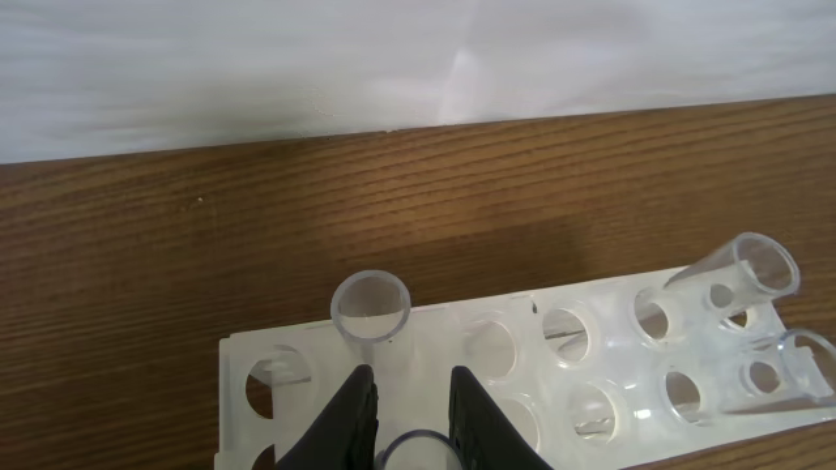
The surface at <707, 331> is 9.5 centimetres above the table.
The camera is 21.5 centimetres above the table.
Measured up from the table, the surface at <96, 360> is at 0.0 centimetres.
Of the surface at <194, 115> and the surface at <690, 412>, the surface at <690, 412> is higher.
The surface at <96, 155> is 0.0 centimetres above the table.
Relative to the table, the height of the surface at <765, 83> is 1.9 centimetres.
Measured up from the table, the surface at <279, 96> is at 3.4 centimetres.
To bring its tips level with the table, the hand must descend 11.3 centimetres.
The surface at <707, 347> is 9.4 centimetres above the table.
